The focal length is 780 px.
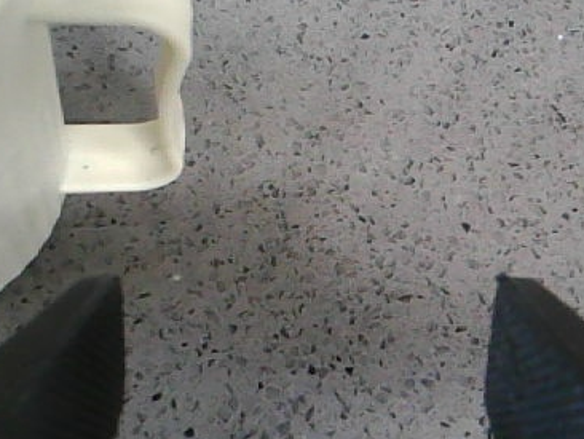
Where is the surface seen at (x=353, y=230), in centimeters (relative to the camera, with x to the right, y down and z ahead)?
(1.7, 0.3, 21.5)

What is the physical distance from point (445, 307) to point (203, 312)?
6.4cm

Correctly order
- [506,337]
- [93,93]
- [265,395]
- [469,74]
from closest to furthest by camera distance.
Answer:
[506,337] → [265,395] → [93,93] → [469,74]

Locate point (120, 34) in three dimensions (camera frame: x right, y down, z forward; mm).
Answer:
(-50, -54, 227)

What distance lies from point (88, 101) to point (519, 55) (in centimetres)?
13.3

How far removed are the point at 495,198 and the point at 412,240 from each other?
29 millimetres

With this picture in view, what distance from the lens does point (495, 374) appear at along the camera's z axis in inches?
4.57

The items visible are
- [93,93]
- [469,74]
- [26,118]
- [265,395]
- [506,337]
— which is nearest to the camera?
[506,337]

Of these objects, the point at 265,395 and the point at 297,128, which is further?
the point at 297,128

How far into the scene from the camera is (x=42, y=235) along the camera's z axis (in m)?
0.192

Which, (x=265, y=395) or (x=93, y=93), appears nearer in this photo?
(x=265, y=395)

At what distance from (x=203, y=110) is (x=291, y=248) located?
0.155 ft

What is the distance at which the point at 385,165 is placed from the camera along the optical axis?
0.736 ft

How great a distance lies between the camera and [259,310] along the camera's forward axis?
0.668 ft

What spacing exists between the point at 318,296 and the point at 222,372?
0.031 m

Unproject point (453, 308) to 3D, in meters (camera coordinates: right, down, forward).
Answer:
(0.043, 0.024, 0.211)

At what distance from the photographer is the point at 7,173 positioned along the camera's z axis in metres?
0.149

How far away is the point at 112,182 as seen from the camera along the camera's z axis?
0.640 feet

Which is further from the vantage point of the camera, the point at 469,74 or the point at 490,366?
the point at 469,74

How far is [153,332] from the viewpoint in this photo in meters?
0.197

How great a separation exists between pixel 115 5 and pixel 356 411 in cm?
11.6

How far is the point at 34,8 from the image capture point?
127 mm

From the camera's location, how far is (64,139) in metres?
0.187
